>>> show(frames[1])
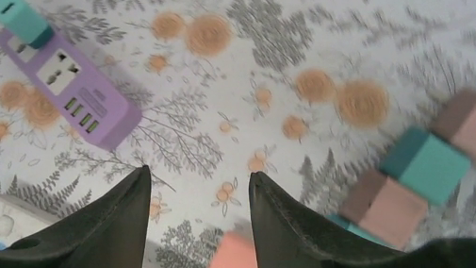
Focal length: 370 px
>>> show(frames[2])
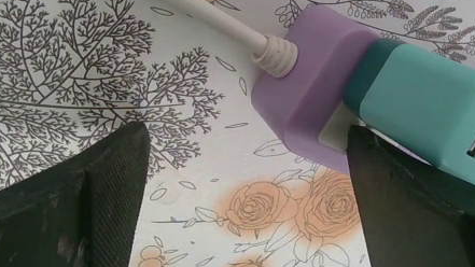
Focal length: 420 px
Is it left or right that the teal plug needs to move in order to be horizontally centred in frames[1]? right
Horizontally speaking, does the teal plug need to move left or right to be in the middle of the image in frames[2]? left
